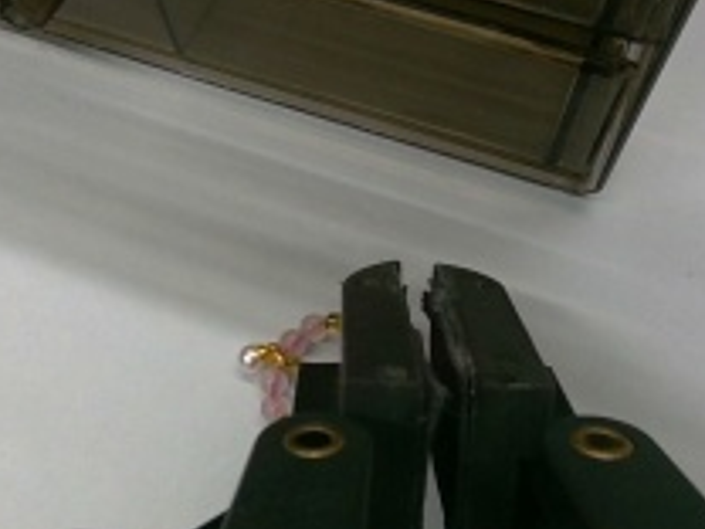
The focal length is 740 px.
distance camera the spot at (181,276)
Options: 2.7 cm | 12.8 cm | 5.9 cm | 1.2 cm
12.8 cm
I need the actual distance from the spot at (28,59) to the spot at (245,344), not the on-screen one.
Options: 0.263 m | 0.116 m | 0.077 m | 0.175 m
0.077 m
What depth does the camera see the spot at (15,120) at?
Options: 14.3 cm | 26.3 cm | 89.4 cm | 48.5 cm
14.3 cm
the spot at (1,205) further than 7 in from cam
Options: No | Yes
No
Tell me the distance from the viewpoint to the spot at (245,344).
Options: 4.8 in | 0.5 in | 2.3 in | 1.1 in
4.8 in
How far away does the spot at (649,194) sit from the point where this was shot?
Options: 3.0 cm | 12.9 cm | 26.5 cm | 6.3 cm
12.9 cm
